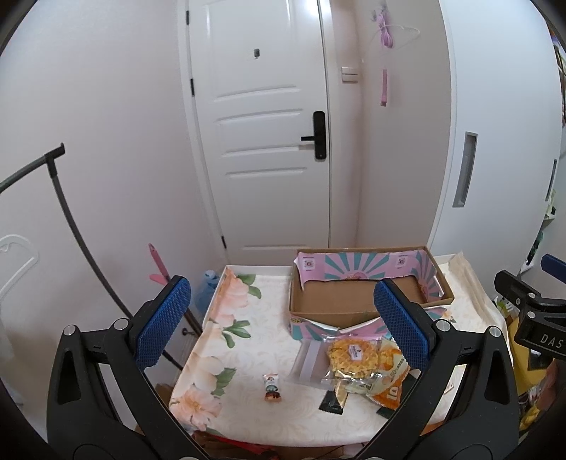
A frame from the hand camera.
The z-distance from the camera to the point at 320,85 is 38.7 in.
The segment joining the point at 286,146 and the point at 113,216 has a length of 36.5 in.
Looking at the point at 280,167 and the point at 113,216, what sits nearer the lens is the point at 113,216.
The estimated depth of the point at 348,368 from the camera is 10.4 in.
The estimated depth of the point at 286,146 from the camera is 46.1 in.
From the lens, the point at 203,203 is about 53.5 in away.
In this image, the depth of the point at 408,226 is roughly 24.5 in.
